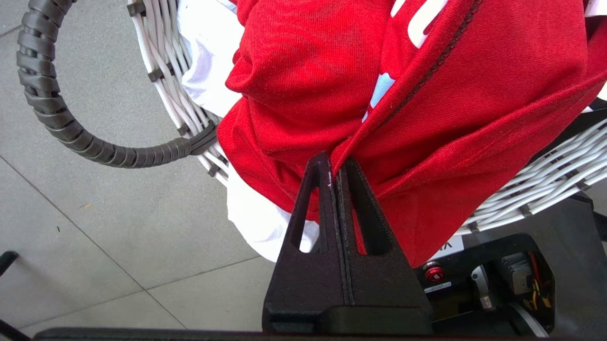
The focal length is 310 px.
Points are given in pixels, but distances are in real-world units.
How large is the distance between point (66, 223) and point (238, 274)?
16.03 inches

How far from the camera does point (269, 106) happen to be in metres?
0.127

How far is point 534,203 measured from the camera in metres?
0.253

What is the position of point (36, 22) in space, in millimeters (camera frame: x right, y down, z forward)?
(-107, -61, 124)

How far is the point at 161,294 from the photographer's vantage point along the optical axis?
0.833 metres

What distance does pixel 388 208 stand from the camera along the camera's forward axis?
0.150 meters

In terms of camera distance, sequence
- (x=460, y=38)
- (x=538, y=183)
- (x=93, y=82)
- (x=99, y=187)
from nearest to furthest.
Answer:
(x=460, y=38) → (x=538, y=183) → (x=93, y=82) → (x=99, y=187)

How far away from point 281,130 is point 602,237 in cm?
55.1

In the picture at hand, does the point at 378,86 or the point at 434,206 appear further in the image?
the point at 434,206

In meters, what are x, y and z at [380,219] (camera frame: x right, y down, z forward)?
(0.025, 0.015, 0.100)

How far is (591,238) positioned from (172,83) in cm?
55.6

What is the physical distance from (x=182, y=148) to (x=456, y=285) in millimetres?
495

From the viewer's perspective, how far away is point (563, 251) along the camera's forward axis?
42.4 cm

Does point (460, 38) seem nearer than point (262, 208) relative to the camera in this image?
Yes

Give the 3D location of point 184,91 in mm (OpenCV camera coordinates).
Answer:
(-80, -57, 210)

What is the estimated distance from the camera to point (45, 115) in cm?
13.4

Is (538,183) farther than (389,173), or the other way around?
(538,183)

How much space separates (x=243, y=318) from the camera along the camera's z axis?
2.952 feet

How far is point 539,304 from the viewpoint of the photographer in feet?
1.639

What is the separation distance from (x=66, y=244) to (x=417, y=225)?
841 millimetres

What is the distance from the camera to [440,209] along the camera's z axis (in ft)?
0.536

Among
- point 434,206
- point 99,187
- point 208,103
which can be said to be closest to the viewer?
point 434,206

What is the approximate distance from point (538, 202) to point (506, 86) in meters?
0.192
